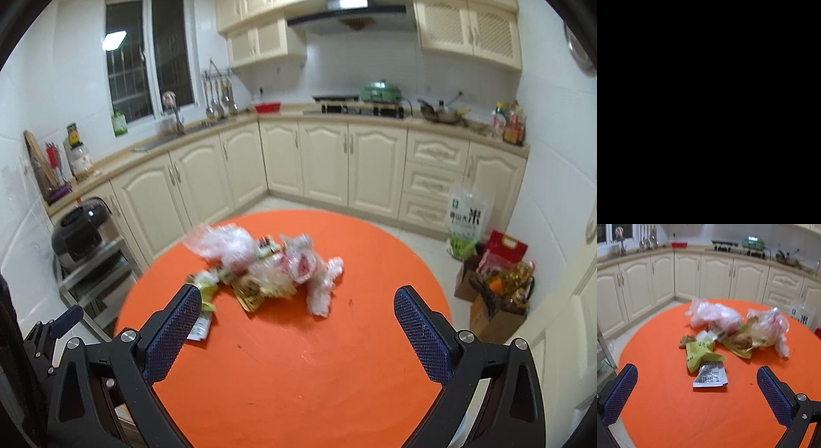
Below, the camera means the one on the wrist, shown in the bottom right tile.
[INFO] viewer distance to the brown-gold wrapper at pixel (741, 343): 0.385 meters.
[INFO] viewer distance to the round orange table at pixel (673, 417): 0.238 meters.
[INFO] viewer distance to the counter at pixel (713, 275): 1.807 meters.
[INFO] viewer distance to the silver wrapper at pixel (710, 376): 0.307 meters.
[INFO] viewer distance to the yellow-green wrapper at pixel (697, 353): 0.335 meters.
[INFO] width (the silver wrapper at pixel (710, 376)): 0.063 meters.
